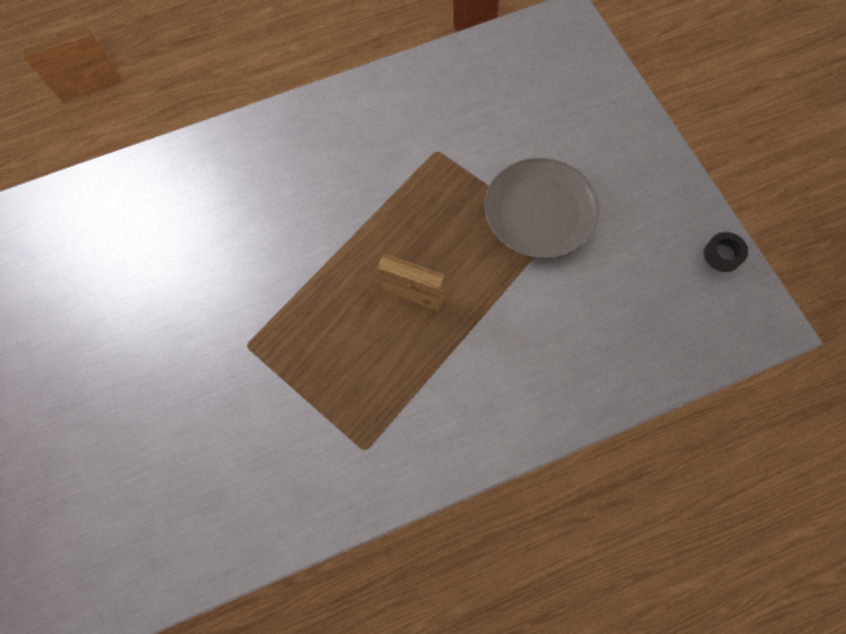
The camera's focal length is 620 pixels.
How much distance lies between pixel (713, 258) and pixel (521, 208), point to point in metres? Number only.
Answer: 0.265
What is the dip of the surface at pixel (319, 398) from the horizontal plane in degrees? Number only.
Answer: 0
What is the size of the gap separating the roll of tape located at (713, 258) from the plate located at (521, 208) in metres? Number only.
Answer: 0.150
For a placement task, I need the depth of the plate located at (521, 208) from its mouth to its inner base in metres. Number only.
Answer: 0.015
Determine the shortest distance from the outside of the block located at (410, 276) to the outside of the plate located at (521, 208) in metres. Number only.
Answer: 0.109
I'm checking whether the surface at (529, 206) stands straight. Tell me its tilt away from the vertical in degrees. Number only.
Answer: 90
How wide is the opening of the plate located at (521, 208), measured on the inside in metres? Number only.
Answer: 0.155
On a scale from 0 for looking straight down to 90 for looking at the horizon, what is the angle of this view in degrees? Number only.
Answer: 20
